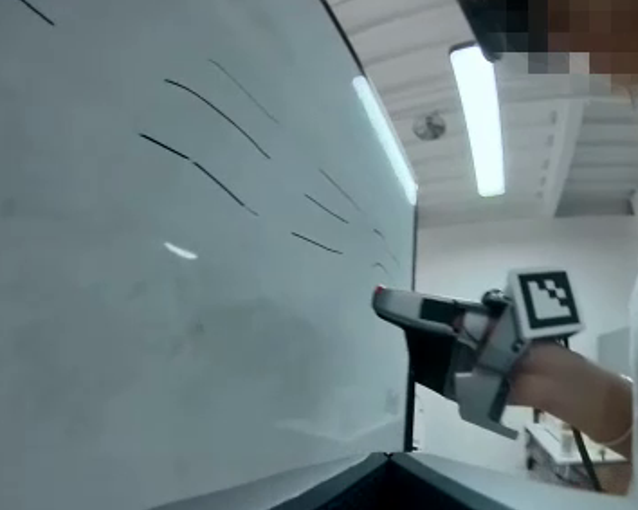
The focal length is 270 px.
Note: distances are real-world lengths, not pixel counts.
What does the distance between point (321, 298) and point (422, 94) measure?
6.425 ft

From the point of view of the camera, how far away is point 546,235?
7.028ft

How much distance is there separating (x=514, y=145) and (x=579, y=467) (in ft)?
7.529

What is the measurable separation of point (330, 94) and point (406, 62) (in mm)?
1595

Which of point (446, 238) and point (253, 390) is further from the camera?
point (446, 238)

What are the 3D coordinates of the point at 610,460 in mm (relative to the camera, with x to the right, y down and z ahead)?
(1219, 832, 524)

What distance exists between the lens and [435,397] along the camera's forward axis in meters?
2.001

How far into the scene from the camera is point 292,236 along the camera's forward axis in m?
0.302

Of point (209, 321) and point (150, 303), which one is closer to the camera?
point (150, 303)

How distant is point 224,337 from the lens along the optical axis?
0.210 m

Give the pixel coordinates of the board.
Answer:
(65, 206)

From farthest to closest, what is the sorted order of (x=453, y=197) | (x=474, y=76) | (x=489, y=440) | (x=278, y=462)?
1. (x=453, y=197)
2. (x=489, y=440)
3. (x=474, y=76)
4. (x=278, y=462)

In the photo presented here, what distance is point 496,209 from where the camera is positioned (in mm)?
2567

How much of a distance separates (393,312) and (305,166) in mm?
206

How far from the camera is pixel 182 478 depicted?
0.484ft

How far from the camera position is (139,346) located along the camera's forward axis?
0.511ft

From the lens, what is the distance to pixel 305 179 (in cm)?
33.3

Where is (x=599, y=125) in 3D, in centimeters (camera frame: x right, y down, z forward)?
(202.3, -114.1, 137.3)
